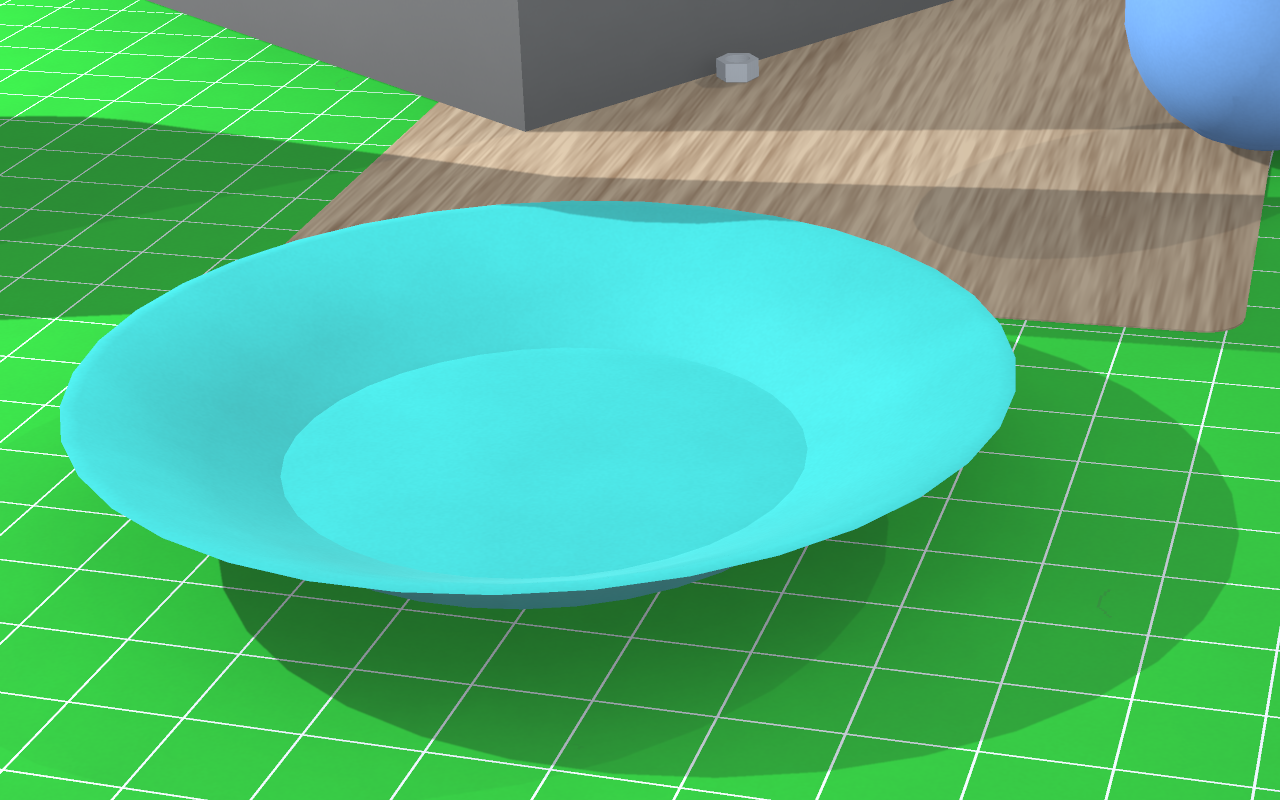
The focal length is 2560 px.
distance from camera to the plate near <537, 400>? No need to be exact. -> 19 in
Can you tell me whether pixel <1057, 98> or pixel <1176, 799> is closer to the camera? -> pixel <1176, 799>
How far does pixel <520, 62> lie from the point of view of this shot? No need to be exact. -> 25 in
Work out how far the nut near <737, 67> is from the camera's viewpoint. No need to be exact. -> 26 in
